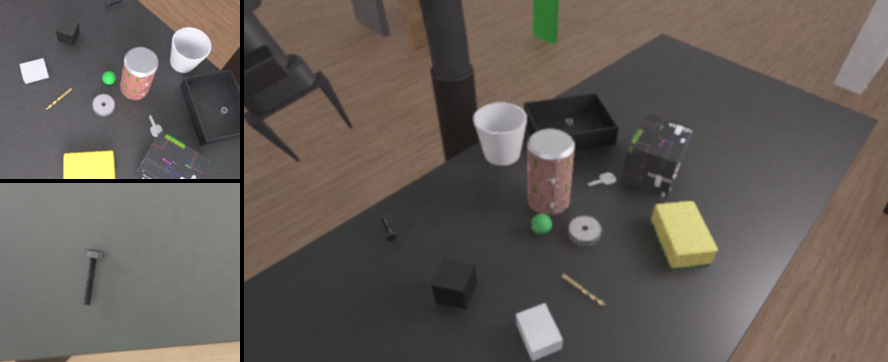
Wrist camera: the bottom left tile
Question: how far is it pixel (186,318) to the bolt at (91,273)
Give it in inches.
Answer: about 3.1 in

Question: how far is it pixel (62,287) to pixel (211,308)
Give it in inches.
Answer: about 4.5 in

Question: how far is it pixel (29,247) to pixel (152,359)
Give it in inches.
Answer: about 31.8 in

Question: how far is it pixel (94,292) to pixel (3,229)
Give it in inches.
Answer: about 3.6 in

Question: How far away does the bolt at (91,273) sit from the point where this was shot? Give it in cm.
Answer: about 29.8 cm

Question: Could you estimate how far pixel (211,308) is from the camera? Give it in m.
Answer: about 0.295 m

